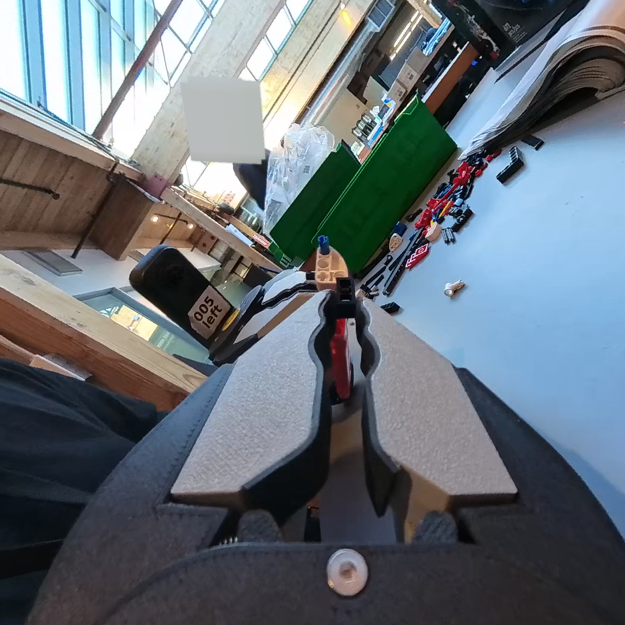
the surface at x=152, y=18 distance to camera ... 521.9 cm
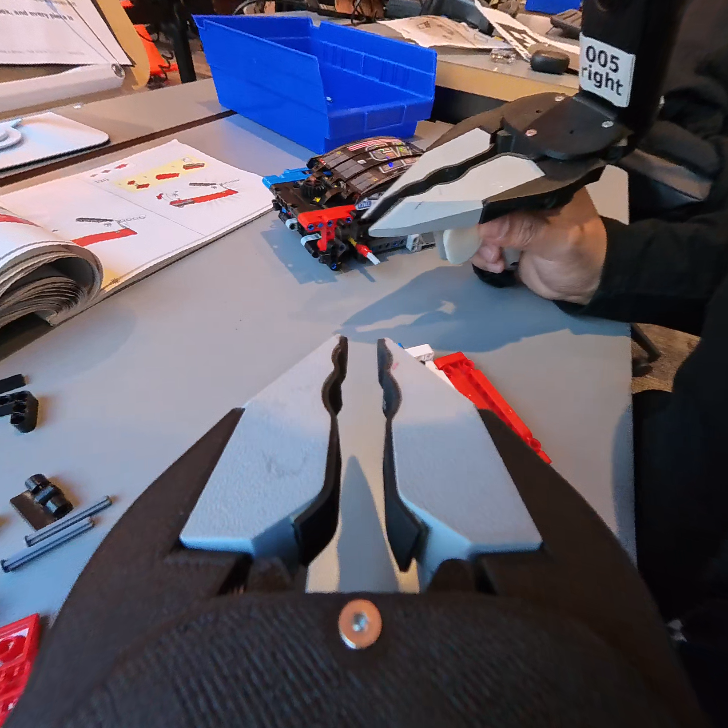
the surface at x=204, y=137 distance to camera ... 49.3 cm
